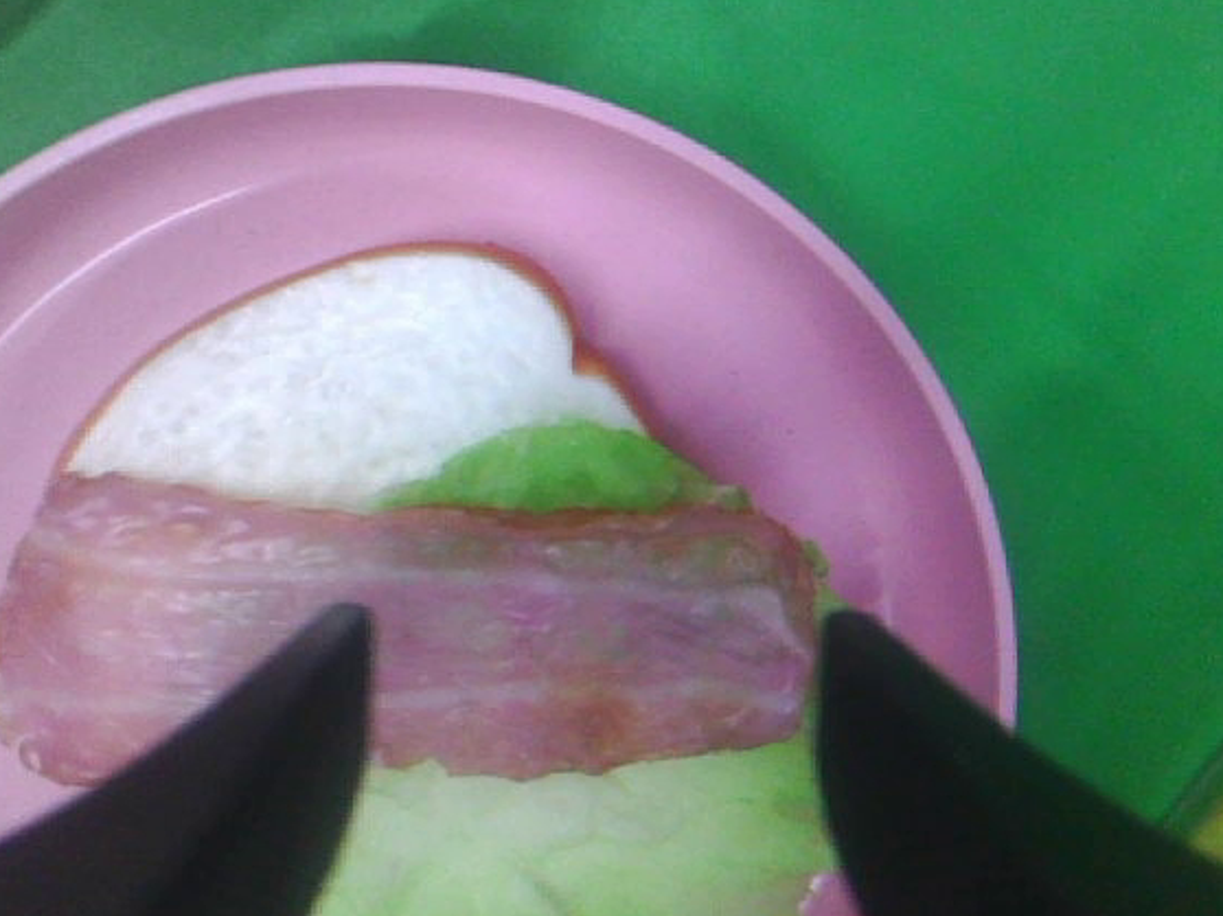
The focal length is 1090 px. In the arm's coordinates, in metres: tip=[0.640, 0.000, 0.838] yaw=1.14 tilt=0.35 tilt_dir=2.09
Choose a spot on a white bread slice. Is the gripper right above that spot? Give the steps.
White bread slice: pixel (343, 380)
Going straight down, the gripper lands at: (522, 569)
Gap right in the picture ~ -0.027 m
Gap up in the picture ~ 0.030 m
Picture right, in the arm's axes = (cos(yaw), sin(yaw)) = (cos(1.14), sin(1.14)) = (0.418, 0.909)
Picture up, in the arm's axes = (-sin(yaw), cos(yaw)) = (-0.909, 0.418)
Move = gap right * picture right + gap up * picture up = -0.027 * (0.418, 0.909) + 0.030 * (-0.909, 0.418) = (-0.039, -0.012) m
Goal = tip + move = (0.640, 0.000) + (-0.039, -0.012) = (0.601, -0.012) m
Length of the move = sqrt((-0.039)**2 + (-0.012)**2) = 0.041 m
Lined up (within 0.02 m)? 0.041 >= 0.02, so no
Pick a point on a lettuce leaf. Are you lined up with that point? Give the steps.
Lettuce leaf: pixel (562, 884)
Going straight down, the gripper lands at: (522, 569)
Gap right in the picture ~ 0.008 m
Gap up in the picture ~ -0.054 m
Picture right, in the arm's axes = (cos(yaw), sin(yaw)) = (cos(1.14), sin(1.14)) = (0.418, 0.909)
Picture up, in the arm's axes = (-sin(yaw), cos(yaw)) = (-0.909, 0.418)
Move = gap right * picture right + gap up * picture up = 0.008 * (0.418, 0.909) + (-0.054) * (-0.909, 0.418) = (0.052, -0.015) m
Goal = tip + move = (0.640, 0.000) + (0.052, -0.015) = (0.692, -0.015) m
Length of the move = sqrt(0.052**2 + (-0.015)**2) = 0.054 m
Lined up (within 0.02 m)? 0.054 >= 0.02, so no
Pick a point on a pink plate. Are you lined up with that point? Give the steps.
Pink plate: pixel (779, 292)
Going straight down, the gripper lands at: (522, 569)
Gap right in the picture ~ 0.046 m
Gap up in the picture ~ 0.045 m
Picture right, in the arm's axes = (cos(yaw), sin(yaw)) = (cos(1.14), sin(1.14)) = (0.418, 0.909)
Picture up, in the arm's axes = (-sin(yaw), cos(yaw)) = (-0.909, 0.418)
Move = gap right * picture right + gap up * picture up = 0.046 * (0.418, 0.909) + 0.045 * (-0.909, 0.418) = (-0.022, 0.061) m
Goal = tip + move = (0.640, 0.000) + (-0.022, 0.061) = (0.618, 0.061) m
Length of the move = sqrt((-0.022)**2 + 0.061**2) = 0.065 m
Lined up (within 0.02 m)? 0.065 >= 0.02, so no
